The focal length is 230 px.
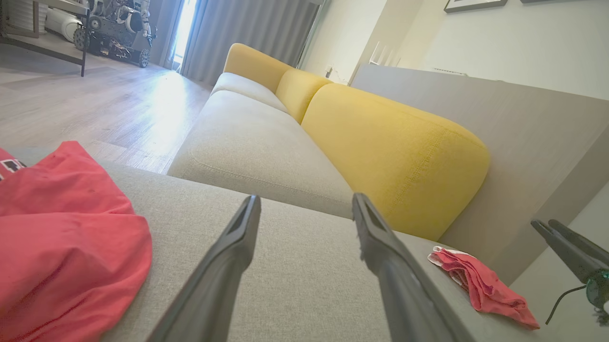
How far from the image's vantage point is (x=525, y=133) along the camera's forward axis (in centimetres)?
70.7

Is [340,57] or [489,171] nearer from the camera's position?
[489,171]

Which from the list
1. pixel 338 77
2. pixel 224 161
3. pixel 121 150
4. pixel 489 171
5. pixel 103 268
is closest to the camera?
pixel 103 268

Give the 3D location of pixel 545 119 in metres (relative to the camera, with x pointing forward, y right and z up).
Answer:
(0.665, 0.727, 0.188)

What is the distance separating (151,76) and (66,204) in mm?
2822

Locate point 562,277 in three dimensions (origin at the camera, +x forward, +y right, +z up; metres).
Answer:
(0.721, 0.858, -0.321)

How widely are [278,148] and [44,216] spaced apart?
63.1cm

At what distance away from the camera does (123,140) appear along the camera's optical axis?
1.117m

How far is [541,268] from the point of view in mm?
776

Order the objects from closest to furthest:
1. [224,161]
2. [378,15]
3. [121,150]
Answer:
1. [224,161]
2. [121,150]
3. [378,15]

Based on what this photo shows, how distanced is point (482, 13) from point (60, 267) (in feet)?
6.161

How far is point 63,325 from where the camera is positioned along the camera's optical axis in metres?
0.139

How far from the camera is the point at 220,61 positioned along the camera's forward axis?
10.612 ft

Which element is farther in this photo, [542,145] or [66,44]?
[66,44]

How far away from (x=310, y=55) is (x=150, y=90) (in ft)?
6.377

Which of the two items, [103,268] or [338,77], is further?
[338,77]

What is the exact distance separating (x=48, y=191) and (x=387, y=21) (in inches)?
83.46

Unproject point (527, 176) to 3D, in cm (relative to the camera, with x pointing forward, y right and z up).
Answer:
(67.4, 67.1, 1.4)

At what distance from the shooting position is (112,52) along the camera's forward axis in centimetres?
237.5

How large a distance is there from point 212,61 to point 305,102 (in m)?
2.263

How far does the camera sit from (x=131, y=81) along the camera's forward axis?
77.91 inches

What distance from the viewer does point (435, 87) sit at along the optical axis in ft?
3.564

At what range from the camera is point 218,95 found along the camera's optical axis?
123.2 cm
